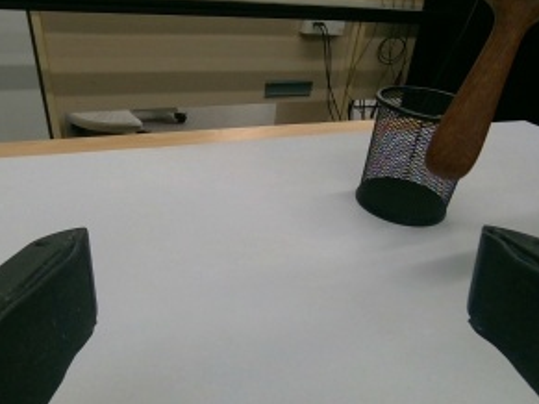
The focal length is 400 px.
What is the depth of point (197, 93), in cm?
151.8
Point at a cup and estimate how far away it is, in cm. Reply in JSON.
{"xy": [404, 195], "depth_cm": 34.2}
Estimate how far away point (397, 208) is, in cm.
34.9
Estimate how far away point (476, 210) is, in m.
0.38
